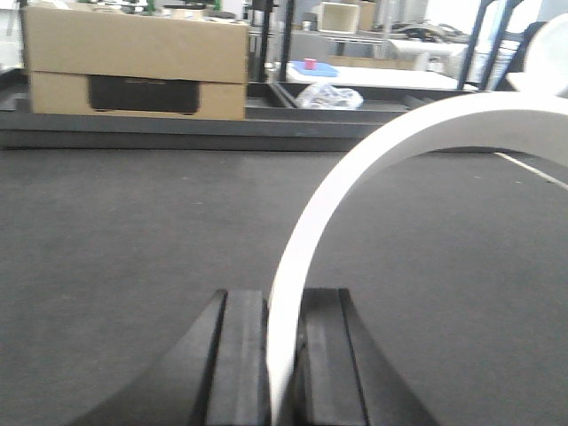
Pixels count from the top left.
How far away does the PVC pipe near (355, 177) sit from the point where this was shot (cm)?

About 11.9 cm.

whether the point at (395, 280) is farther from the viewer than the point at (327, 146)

No.

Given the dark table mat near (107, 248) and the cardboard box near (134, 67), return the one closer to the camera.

The dark table mat.

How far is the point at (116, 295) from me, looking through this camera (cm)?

About 55.9 cm.

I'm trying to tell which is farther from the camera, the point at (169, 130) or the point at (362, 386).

The point at (169, 130).

